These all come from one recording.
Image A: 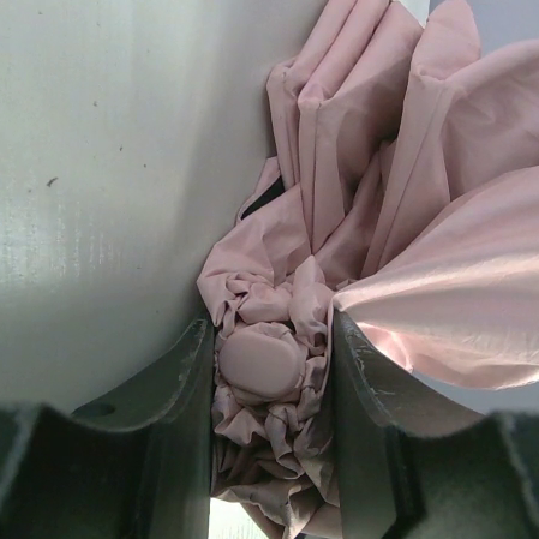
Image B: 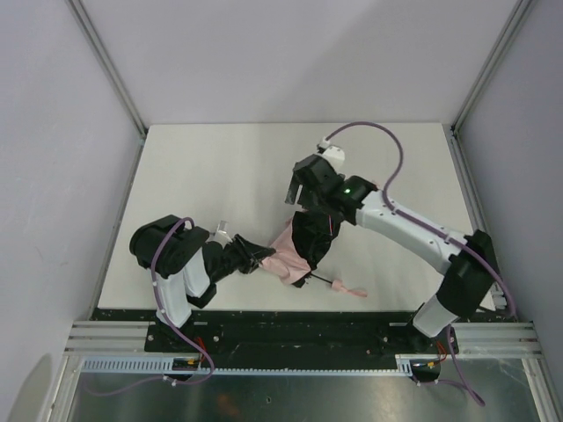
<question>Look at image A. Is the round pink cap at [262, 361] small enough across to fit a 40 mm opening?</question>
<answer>yes</answer>
